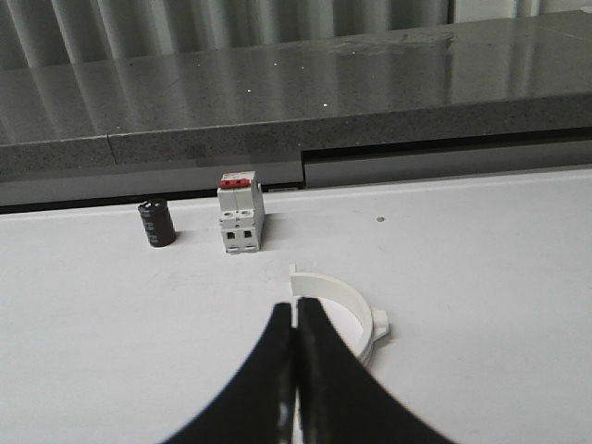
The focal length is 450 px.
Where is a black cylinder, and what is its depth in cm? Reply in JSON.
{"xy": [154, 215], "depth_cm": 48.5}
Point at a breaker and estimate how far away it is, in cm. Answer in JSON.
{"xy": [239, 189], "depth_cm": 45.6}
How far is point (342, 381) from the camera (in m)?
0.08
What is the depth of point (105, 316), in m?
0.41
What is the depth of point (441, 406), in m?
0.29
